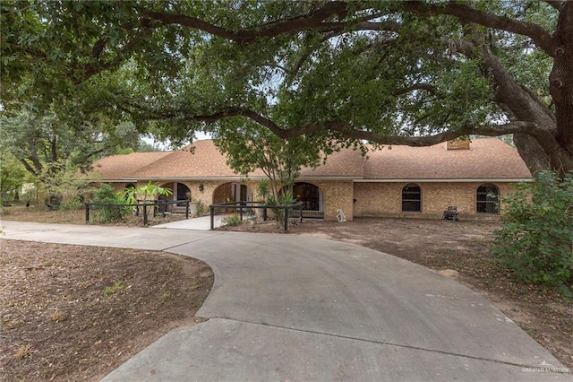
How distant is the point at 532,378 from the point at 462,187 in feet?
48.3

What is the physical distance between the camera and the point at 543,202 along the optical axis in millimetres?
4582

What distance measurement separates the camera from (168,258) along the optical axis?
6.75 metres

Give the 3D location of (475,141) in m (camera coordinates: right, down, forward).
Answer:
(12.55, -3.29, 18.06)

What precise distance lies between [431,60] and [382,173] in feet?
27.8

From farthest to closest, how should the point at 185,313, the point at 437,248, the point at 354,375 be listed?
the point at 437,248 → the point at 185,313 → the point at 354,375

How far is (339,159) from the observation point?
52.7 feet

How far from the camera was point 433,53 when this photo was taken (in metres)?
8.11

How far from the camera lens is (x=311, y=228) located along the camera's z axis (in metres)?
11.8

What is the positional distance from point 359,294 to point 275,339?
1.91 meters

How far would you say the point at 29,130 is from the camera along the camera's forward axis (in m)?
18.1

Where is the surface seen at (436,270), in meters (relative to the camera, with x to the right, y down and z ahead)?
(3.23, 1.71, 5.88)

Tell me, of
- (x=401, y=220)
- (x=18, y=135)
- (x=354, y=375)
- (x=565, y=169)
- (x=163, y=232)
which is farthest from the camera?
(x=18, y=135)

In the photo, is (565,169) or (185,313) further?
(565,169)

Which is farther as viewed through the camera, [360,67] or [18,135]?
[18,135]

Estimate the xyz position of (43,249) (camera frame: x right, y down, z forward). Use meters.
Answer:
(-7.08, 1.71, 7.94)

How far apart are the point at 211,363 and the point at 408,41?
803 cm

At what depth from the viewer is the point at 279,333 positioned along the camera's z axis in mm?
3289

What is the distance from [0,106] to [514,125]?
13.2 meters

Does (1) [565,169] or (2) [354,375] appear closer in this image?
(2) [354,375]

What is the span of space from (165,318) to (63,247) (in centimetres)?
670

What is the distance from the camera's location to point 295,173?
13742mm

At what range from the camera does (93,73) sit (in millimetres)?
5387
